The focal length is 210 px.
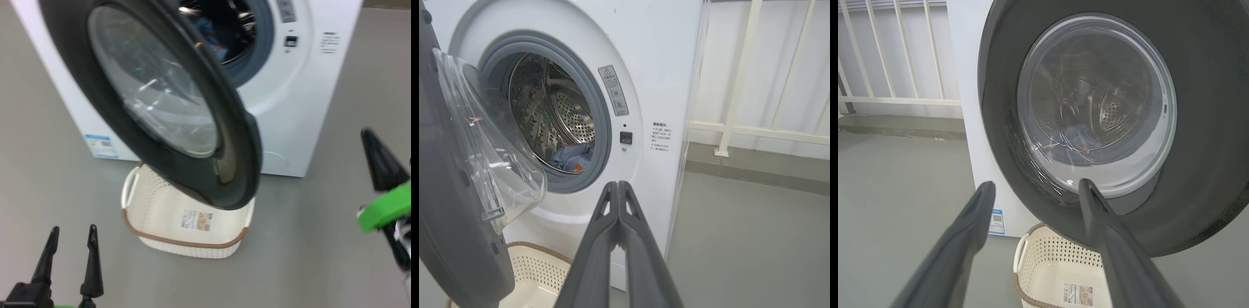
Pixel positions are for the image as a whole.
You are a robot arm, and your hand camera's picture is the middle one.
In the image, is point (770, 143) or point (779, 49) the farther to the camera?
point (770, 143)

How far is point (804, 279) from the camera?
0.601m

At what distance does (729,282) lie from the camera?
0.588 meters

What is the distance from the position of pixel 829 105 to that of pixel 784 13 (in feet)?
1.388

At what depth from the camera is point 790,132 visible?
99.9 cm

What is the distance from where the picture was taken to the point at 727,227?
30.83 inches

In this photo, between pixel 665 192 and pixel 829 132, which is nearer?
pixel 665 192

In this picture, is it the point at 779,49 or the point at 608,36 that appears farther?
the point at 779,49

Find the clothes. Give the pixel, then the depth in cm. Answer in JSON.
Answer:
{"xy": [572, 156], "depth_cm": 59.5}

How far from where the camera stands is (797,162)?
3.580 feet

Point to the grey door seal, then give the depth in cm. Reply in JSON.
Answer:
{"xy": [599, 141], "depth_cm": 37.3}

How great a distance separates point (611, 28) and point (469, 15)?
269mm

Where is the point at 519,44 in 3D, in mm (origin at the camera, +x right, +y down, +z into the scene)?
(-177, -185, 338)

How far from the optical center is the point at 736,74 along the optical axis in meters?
0.973

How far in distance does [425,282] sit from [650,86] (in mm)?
807

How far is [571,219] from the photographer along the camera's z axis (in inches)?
19.09

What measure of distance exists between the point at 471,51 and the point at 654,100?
36.8cm

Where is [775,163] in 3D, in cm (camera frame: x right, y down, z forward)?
(73.8, 4.9, 107.5)

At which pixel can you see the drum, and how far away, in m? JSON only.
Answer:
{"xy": [570, 115], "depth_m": 0.713}

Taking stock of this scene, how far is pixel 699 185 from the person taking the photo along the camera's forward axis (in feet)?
3.371
